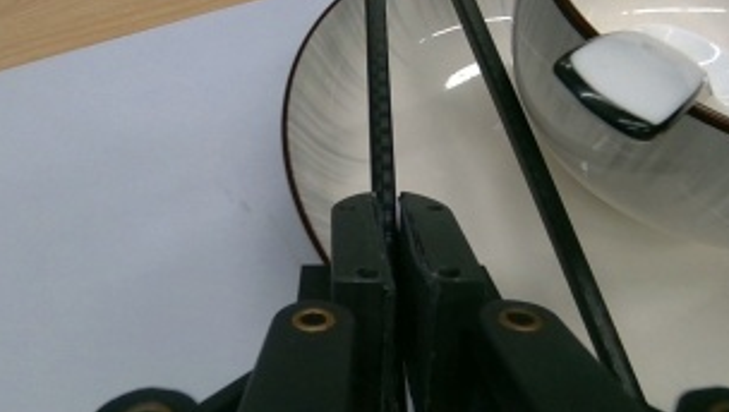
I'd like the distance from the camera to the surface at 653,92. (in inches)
Around 2.9 inches.
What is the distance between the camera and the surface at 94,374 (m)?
Around 0.134 meters.
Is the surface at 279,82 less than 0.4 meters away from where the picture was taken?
Yes.
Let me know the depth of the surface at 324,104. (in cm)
Around 15.9 centimeters.
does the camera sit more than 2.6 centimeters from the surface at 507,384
Yes.
